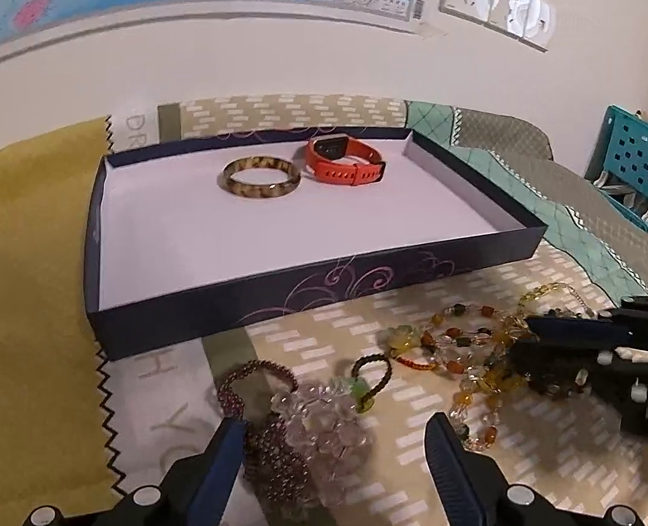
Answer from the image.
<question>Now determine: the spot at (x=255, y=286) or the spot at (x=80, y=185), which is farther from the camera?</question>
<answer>spot at (x=80, y=185)</answer>
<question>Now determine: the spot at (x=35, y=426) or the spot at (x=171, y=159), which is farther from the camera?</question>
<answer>spot at (x=171, y=159)</answer>
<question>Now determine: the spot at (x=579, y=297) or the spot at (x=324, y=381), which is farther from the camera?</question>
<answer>spot at (x=579, y=297)</answer>
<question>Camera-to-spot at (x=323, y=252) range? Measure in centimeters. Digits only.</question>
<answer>22.8</answer>
